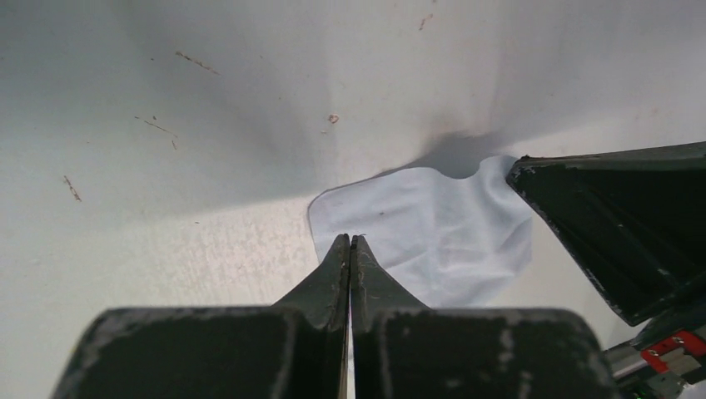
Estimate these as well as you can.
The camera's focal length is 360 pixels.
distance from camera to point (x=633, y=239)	0.132 m
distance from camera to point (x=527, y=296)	0.257 m
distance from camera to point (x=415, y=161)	0.181 m
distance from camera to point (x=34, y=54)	0.116 m
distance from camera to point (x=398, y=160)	0.177 m
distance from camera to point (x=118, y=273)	0.152 m
